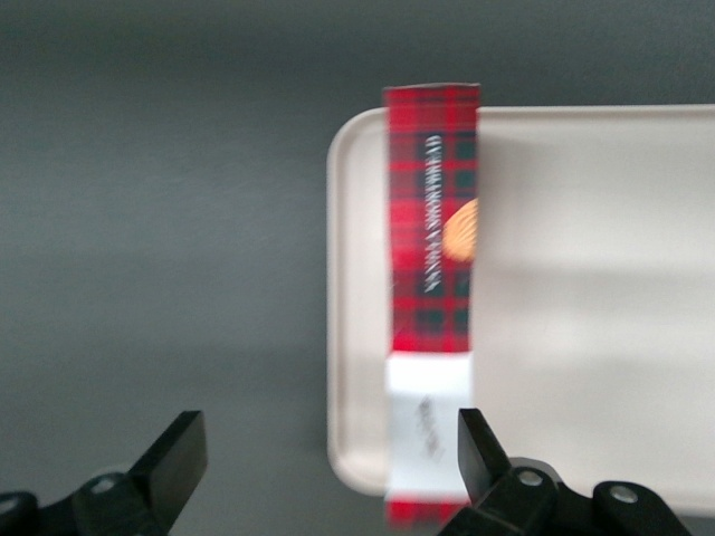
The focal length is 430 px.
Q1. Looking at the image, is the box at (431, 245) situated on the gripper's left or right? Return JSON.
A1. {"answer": "right"}

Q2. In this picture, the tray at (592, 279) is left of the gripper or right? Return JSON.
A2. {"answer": "right"}

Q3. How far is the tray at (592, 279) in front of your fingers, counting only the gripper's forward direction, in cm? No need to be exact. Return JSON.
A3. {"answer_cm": 14}

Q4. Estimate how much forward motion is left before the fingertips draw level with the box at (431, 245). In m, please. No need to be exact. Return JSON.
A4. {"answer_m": 0.06}

